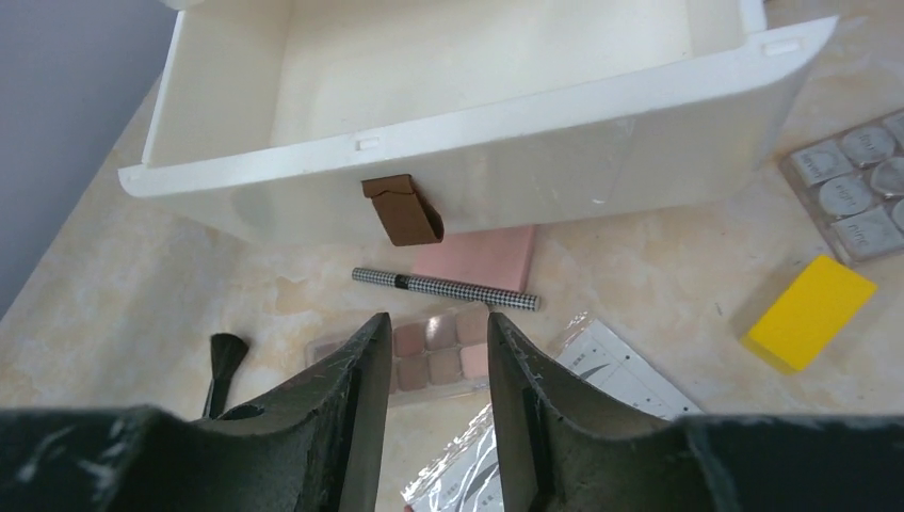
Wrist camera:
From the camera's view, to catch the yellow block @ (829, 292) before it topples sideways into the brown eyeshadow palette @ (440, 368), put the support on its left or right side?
Left.
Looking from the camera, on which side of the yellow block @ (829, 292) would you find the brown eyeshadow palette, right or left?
Left.
